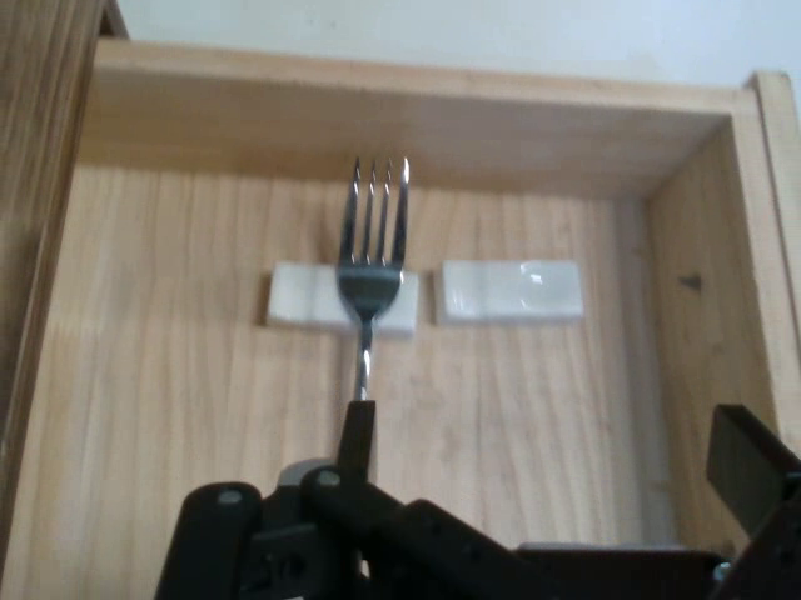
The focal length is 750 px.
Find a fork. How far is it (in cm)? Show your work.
Pixel: (368, 280)
Edge pixels: (337, 275), (401, 281)
Apparent size = √((401 − 337)² + (281 − 275)²) = 64 px
Actual size ≈ 3.2 cm
Depth = focal length × actual size ÷ apparent size = 750 × 3.2 ÷ 64 = 37.5 cm
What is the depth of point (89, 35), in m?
0.319
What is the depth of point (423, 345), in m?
0.391
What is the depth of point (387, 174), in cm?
37.9
